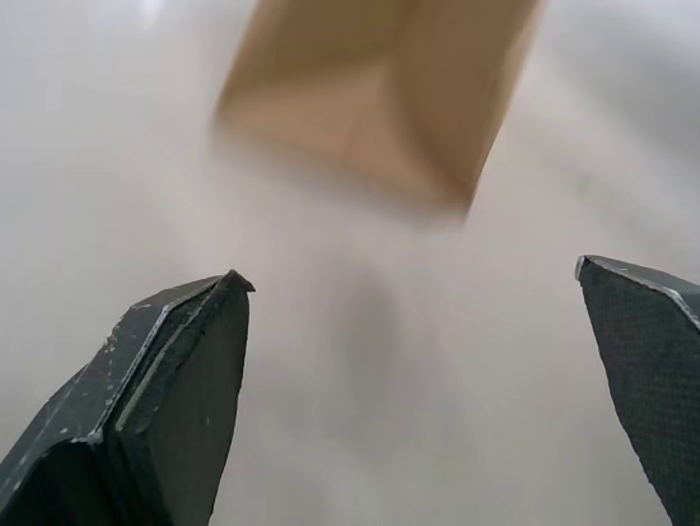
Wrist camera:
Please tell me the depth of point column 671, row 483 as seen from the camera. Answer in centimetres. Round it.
7
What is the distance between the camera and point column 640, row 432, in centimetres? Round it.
8
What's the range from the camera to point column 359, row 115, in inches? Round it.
9
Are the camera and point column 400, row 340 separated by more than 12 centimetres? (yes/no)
yes
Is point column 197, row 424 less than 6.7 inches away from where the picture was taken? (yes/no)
yes
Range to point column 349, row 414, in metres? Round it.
0.14
